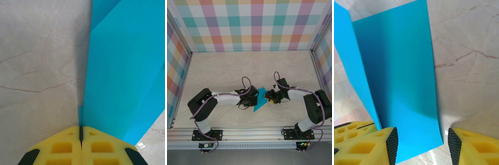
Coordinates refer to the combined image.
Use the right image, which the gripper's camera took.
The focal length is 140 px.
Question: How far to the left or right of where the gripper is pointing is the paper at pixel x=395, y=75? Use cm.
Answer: To line the gripper up with the paper at pixel x=395, y=75, it needs to move 2.1 cm to the left.

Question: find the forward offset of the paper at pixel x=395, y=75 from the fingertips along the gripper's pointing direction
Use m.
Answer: The approach depth from the fingertips to the paper at pixel x=395, y=75 is about 0.024 m.

